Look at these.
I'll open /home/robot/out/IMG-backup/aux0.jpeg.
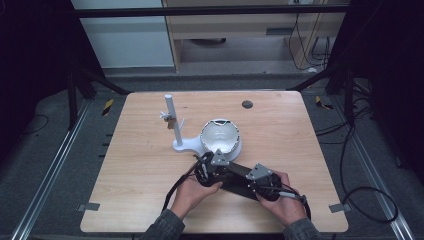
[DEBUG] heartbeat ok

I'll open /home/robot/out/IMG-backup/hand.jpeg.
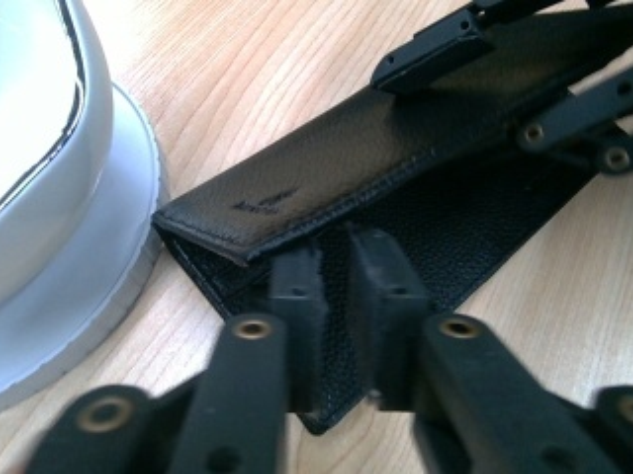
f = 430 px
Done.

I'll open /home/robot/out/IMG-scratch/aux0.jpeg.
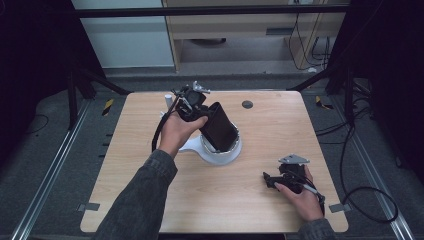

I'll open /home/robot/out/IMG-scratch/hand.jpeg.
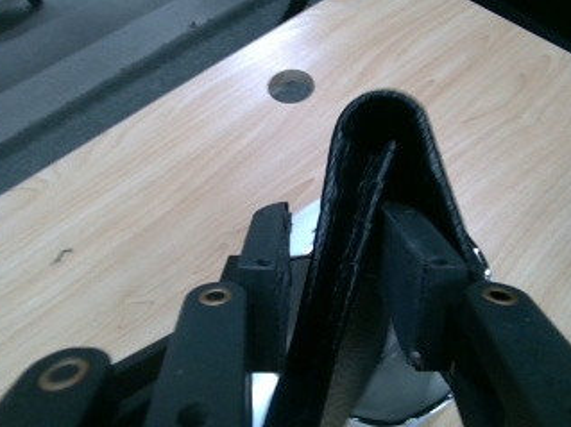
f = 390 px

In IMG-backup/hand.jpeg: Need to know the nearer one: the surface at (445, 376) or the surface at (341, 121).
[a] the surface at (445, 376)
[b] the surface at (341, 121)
a
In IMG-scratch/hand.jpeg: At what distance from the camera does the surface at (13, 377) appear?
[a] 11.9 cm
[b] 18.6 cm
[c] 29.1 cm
c
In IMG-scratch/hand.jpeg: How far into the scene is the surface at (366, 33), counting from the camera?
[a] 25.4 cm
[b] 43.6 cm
b
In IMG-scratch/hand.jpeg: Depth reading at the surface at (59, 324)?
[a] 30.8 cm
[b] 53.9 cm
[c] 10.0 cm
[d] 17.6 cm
a
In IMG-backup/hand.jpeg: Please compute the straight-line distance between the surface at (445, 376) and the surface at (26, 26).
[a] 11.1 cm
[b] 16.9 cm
b
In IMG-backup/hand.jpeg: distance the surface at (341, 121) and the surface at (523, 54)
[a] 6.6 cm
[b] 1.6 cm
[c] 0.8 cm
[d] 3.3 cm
a
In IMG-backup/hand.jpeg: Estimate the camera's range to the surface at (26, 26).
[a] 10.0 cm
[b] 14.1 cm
b
